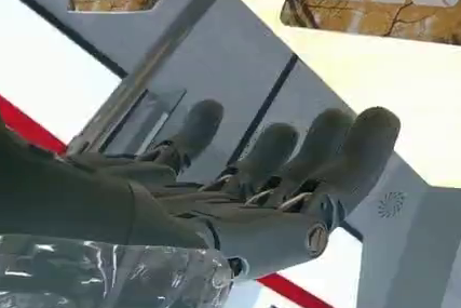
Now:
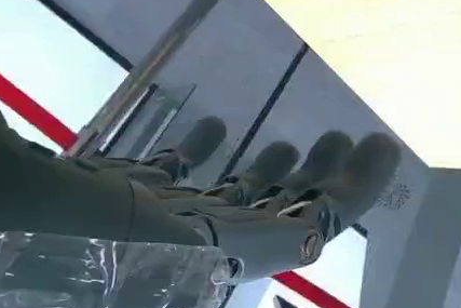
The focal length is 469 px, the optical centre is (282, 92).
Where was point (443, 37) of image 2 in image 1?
[450, 61]
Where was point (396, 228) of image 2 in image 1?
[392, 234]
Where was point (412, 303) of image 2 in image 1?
out of view
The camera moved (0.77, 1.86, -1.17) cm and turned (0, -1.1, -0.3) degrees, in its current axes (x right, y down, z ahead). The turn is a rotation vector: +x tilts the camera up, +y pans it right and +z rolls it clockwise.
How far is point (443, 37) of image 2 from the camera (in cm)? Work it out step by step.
Match in image 1: (450, 61)
Lens distortion: small
With the camera's turn undone = (450, 61) rotated by (0, 1.1, 0.3) degrees = (460, 62)
Shift in y = 62 - 37 = 25 px
Pixels from centre = 62 - 92 = -30 px
Depth = (focal length * move down - pixels from centre * move ahead) / shift = (469 * 1.86 - (-30) * (-1.17)) / 25 = (872.34 - 35.1) / 25 = 837.24 / 25 = 33.5 cm
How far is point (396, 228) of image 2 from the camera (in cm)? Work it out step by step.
Match in image 1: (392, 234)
Lens distortion: small
With the camera's turn undone = (392, 234) rotated by (0, 1.1, 0.3) degrees = (401, 235)
Shift in y = 235 - 228 = 7 px, too small to triangulate
Estimated depth ~ 118.6 cm
